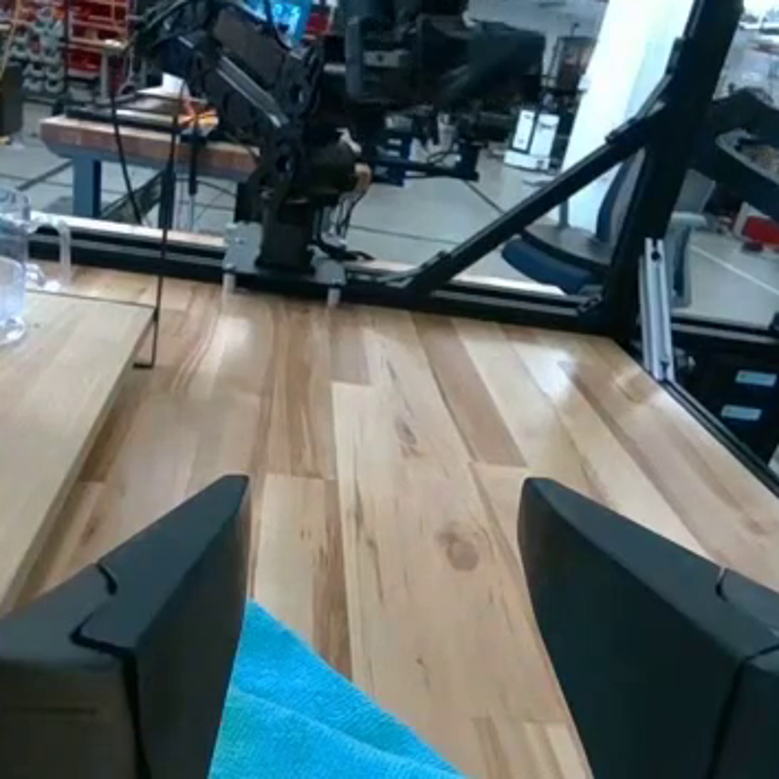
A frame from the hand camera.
[request] How far is the teal cloth at pixel column 328, row 725 from the end of the gripper fingers? Reply in plain English.
[reply] Approximately 17.9 cm.
